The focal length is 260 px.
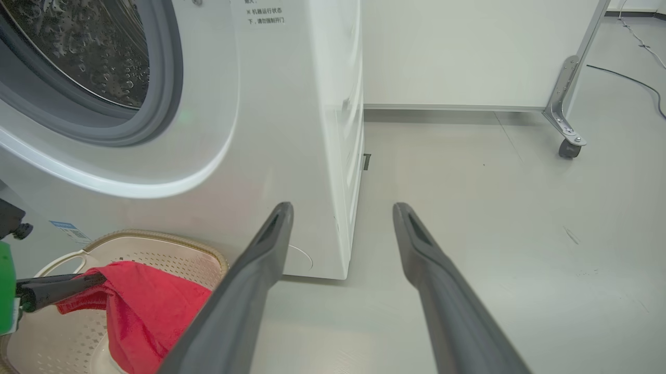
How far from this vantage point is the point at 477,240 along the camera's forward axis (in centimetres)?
50.2

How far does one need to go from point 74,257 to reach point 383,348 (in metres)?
0.489

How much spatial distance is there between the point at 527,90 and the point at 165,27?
34.68 inches

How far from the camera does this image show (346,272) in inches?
16.89

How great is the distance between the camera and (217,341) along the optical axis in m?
0.054

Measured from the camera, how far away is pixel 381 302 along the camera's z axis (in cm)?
42.7

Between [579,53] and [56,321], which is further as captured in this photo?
[579,53]

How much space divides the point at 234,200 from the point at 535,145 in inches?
32.44

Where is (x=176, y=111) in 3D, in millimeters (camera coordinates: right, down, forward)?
(-163, -80, 270)

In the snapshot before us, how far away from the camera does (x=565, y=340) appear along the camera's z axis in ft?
1.165

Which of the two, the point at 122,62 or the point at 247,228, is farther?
the point at 122,62

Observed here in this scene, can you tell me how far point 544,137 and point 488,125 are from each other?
0.511 ft

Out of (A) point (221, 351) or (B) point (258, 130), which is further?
(B) point (258, 130)

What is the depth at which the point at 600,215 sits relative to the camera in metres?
0.514

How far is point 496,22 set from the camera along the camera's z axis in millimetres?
624

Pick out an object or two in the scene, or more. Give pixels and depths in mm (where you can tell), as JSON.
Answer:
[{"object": "castor", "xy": [569, 148], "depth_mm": 649}, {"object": "white washing machine", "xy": [291, 130], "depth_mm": 242}, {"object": "thin cable", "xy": [626, 76]}, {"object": "steel drum", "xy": [93, 46], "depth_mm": 455}]

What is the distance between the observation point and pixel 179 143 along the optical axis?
300 mm

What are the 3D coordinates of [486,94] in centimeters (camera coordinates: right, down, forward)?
(46.3, -27.5, 75.3)
